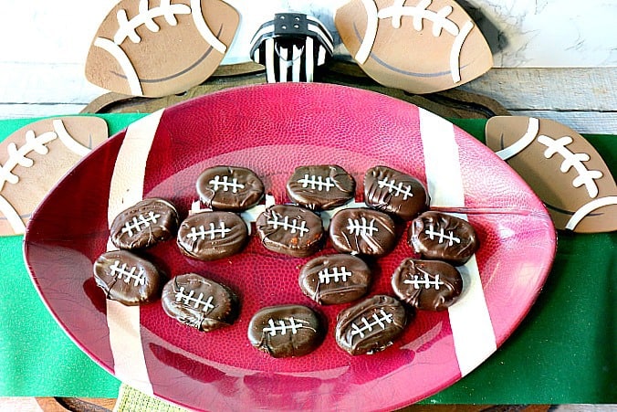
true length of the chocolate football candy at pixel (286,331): 4.8 centimeters
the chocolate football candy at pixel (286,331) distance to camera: 61.2 centimeters
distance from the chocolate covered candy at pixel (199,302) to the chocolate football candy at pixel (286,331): 5.9 centimeters
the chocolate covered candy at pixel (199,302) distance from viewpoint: 61.9 centimeters
